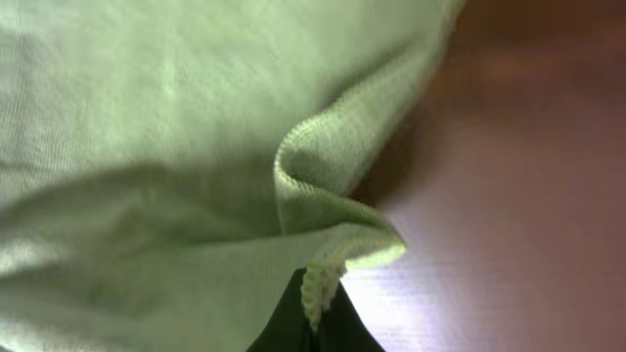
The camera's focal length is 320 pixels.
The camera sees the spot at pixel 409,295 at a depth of 178 millimeters.
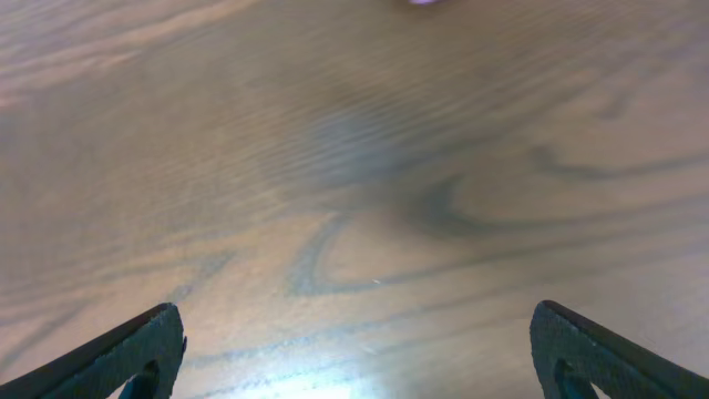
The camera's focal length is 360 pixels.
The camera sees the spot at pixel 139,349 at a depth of 80 millimeters.
